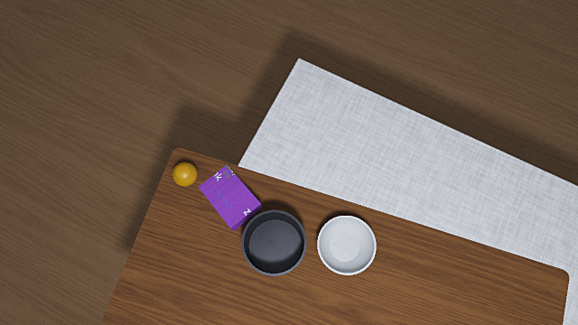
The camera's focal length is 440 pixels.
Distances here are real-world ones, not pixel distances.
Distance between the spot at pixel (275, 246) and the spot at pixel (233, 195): 0.106m
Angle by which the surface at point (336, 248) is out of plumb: 90 degrees
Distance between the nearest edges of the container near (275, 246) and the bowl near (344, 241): 0.018m
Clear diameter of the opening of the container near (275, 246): 0.089m
